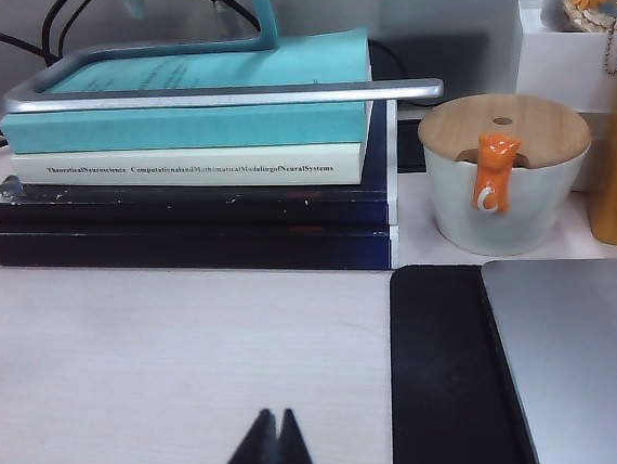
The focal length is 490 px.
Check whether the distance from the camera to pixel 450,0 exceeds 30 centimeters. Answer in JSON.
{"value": true}
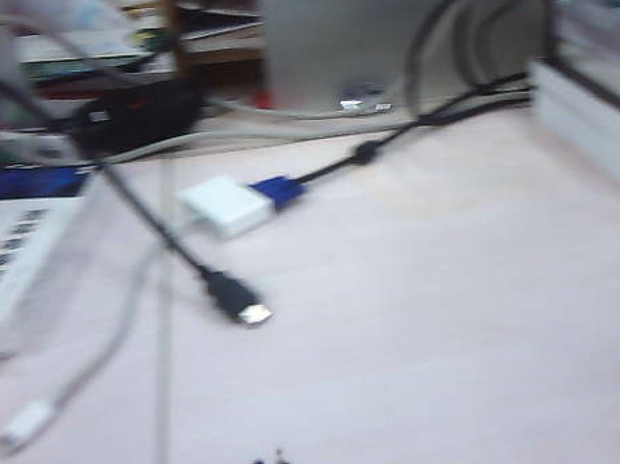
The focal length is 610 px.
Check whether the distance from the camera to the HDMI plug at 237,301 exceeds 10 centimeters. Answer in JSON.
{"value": true}
